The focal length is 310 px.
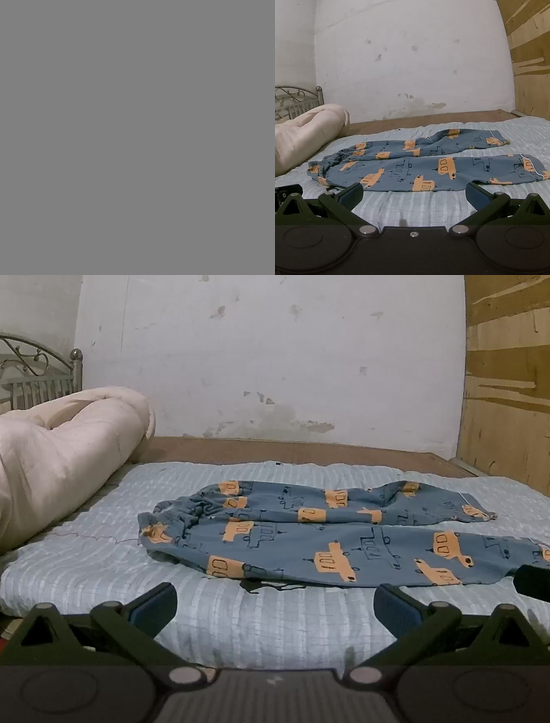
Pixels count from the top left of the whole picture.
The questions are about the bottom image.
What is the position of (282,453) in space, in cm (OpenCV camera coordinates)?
(3.0, -18.5, 125.0)

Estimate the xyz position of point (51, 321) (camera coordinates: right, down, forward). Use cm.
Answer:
(-125.7, -100.8, 117.1)

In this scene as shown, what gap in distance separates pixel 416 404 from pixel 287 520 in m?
1.369

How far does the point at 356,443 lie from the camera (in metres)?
1.565

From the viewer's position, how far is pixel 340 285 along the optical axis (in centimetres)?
129.2

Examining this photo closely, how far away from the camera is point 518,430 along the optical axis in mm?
935

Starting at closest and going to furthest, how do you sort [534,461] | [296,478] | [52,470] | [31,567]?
[31,567]
[52,470]
[296,478]
[534,461]

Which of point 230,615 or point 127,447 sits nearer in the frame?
point 230,615

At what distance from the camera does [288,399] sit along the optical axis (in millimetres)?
1525

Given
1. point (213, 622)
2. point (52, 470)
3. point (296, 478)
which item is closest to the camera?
point (213, 622)

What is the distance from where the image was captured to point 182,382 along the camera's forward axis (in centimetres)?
152.9

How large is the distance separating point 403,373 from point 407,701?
5.452 feet

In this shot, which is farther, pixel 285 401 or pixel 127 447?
pixel 285 401

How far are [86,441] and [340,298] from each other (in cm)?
140.5

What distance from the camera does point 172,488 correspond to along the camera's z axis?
63.2cm

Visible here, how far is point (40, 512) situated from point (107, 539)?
0.388 feet

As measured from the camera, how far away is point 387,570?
302 mm

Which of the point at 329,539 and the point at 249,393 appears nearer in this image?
the point at 329,539

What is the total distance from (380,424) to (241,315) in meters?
0.922

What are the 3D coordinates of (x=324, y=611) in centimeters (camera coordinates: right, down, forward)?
(4.1, 9.4, 24.4)

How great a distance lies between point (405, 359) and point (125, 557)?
62.06 inches

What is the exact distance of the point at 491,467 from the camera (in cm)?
113.8

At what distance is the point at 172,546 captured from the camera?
1.033 feet
